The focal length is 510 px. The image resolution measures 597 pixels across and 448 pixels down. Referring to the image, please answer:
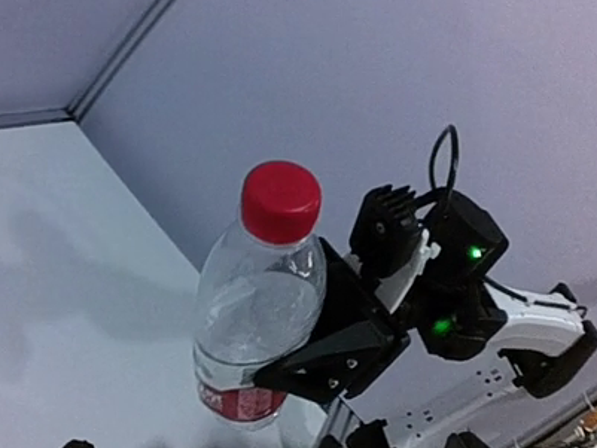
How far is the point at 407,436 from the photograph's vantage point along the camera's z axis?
2.105 feet

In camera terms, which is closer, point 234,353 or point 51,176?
point 234,353

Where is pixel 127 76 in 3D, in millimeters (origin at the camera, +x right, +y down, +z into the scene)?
(-320, -277, 890)

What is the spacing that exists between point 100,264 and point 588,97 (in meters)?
0.792

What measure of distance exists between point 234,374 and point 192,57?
71.1 centimetres

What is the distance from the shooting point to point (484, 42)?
72.1 centimetres

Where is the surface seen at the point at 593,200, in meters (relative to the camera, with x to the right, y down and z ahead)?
(0.474, -0.032, 0.725)

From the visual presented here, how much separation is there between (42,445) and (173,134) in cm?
59.3

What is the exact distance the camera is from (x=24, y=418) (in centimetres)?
46.0

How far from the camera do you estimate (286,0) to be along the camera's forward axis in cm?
78.7

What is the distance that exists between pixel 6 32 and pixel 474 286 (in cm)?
65.1

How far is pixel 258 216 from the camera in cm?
19.8

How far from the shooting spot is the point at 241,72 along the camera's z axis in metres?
0.834

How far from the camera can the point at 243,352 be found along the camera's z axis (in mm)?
254

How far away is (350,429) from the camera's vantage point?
879 millimetres

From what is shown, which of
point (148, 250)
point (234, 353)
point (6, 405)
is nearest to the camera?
point (234, 353)

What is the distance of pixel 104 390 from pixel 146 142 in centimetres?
49.4

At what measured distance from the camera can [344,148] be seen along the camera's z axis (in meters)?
0.817

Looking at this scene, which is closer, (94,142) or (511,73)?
(511,73)

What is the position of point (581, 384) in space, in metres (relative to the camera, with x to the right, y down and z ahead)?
(0.507, 0.288, 0.786)

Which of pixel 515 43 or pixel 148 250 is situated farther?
pixel 148 250

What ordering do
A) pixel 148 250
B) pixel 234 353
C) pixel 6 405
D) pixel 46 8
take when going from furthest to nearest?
1. pixel 148 250
2. pixel 46 8
3. pixel 6 405
4. pixel 234 353

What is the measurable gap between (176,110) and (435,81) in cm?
45.2
